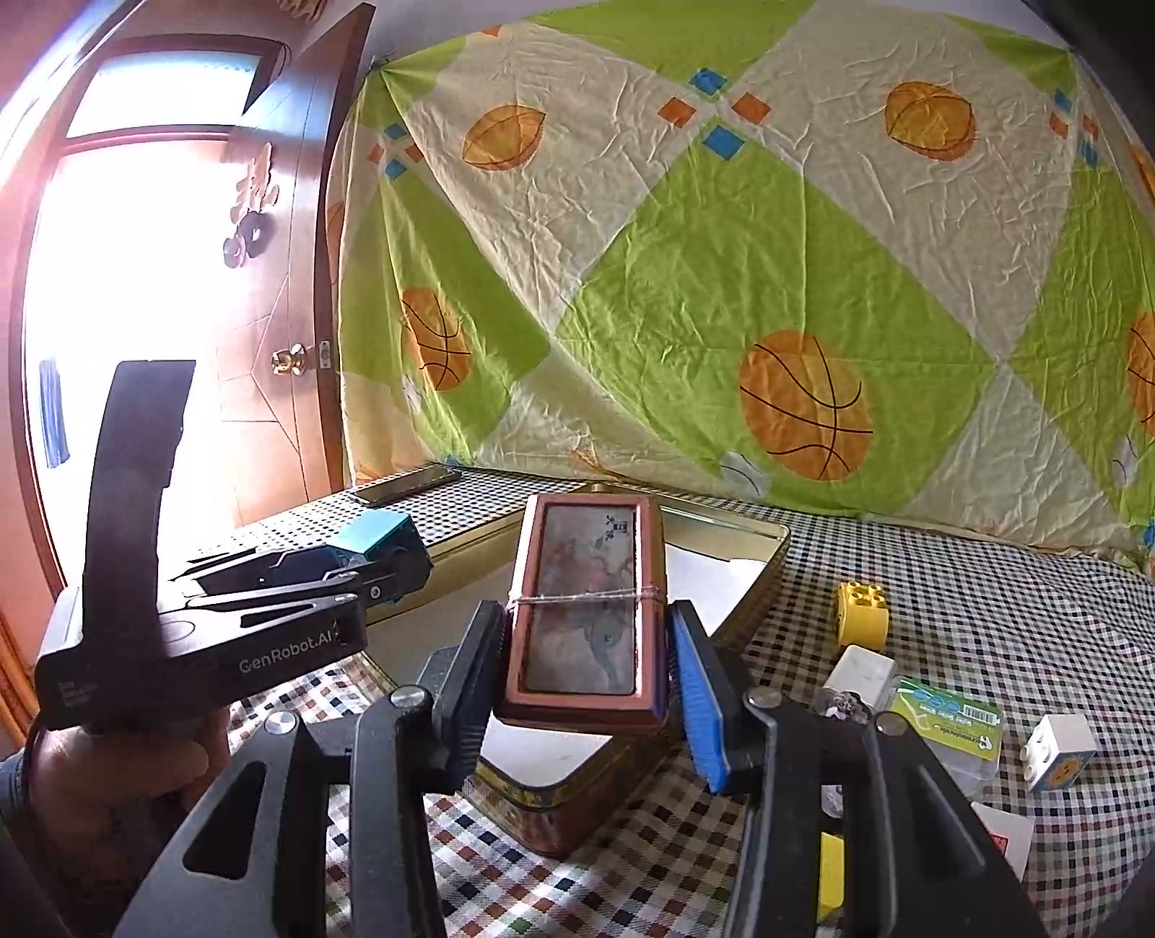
Question: Estimate the copper-framed box near (543, 695)'s real width, not how big it looks in the image. Use cm.
Answer: Approx. 4.0 centimetres.

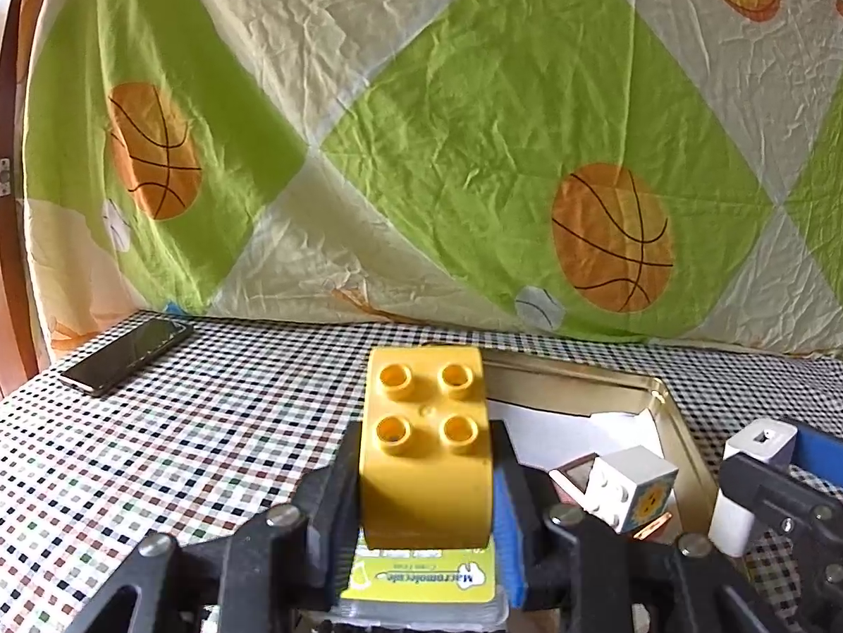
Question: Estimate the yellow toy brick's real width, not how big it looks in the image. Use cm.
Answer: Approx. 3.1 centimetres.

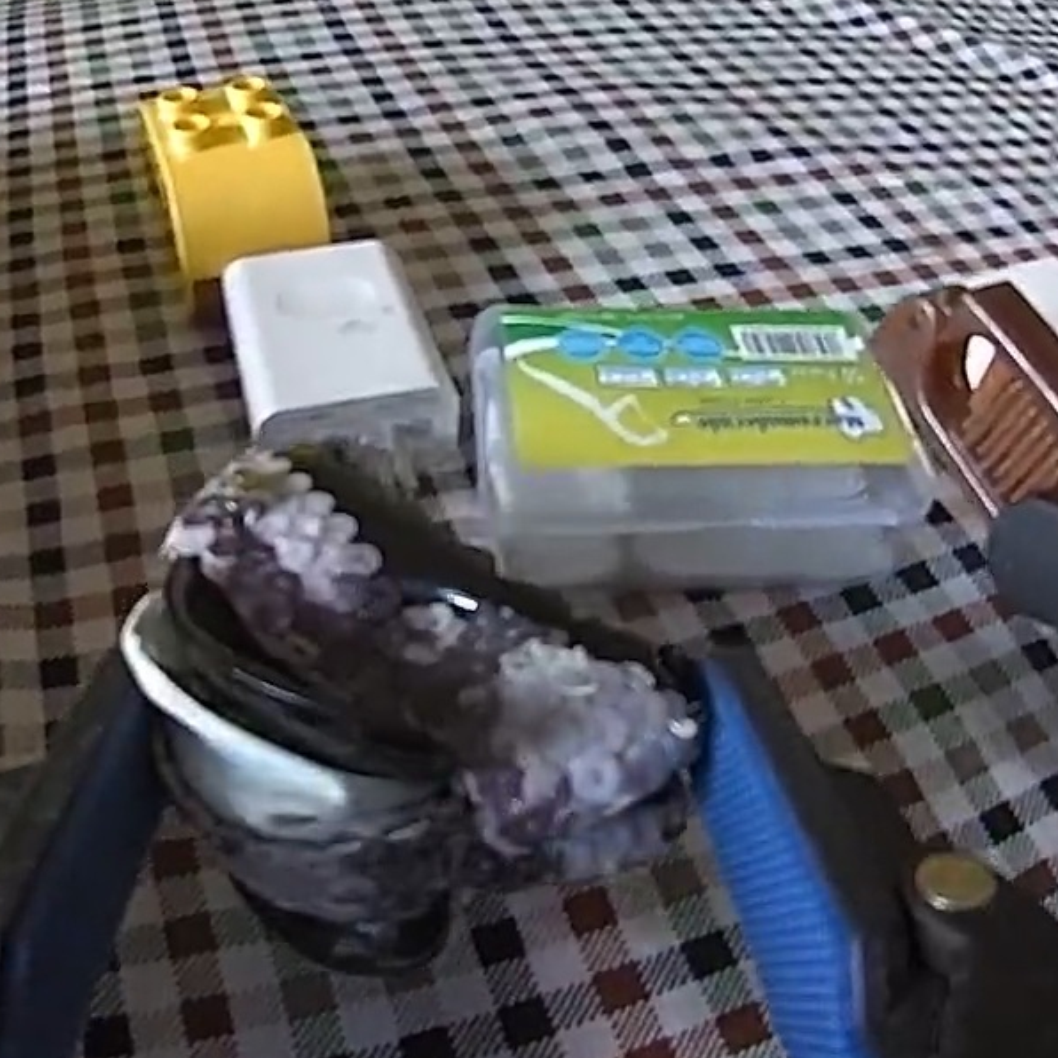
Question: Estimate the yellow block near (238, 171)'s real width, not how big it looks in the image. Use cm.
Answer: Approx. 3.2 centimetres.

